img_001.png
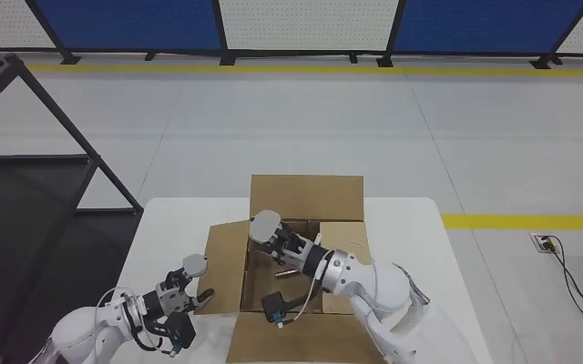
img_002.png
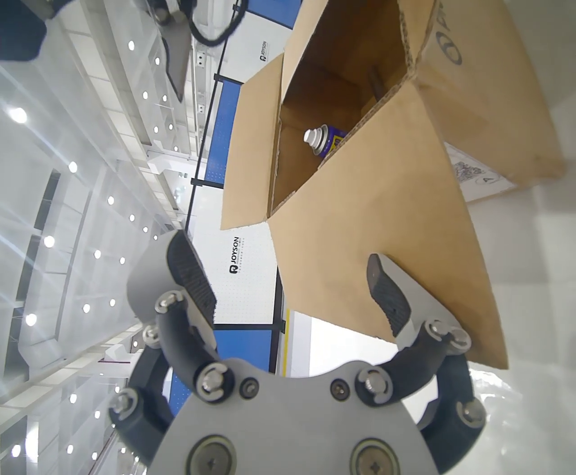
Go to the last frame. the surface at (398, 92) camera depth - 9.8 cm.
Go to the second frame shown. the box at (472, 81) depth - 9.4 cm.
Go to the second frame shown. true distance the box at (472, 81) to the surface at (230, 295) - 243.6 cm.
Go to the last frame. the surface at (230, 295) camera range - 230.1 cm.
